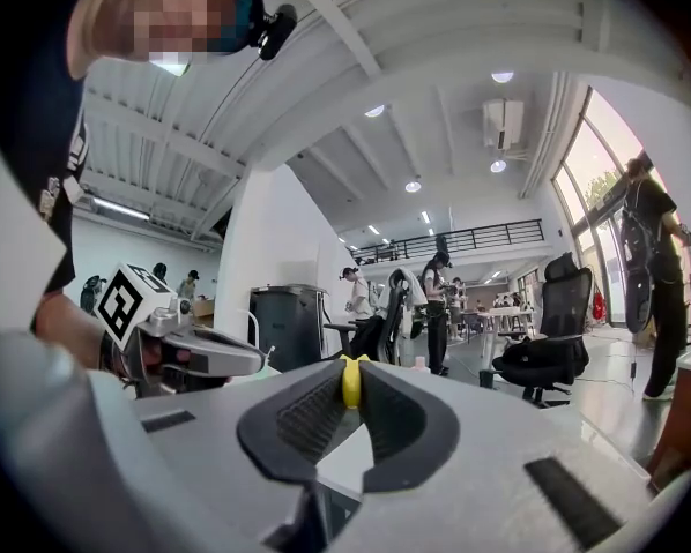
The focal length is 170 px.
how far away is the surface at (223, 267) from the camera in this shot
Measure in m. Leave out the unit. 1.38
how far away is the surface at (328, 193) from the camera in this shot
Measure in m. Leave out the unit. 6.28
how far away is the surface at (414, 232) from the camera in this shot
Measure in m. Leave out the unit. 6.43
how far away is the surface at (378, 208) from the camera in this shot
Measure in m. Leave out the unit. 6.40
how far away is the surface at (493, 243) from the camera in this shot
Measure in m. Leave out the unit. 4.44
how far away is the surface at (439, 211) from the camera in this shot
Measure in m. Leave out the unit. 5.49
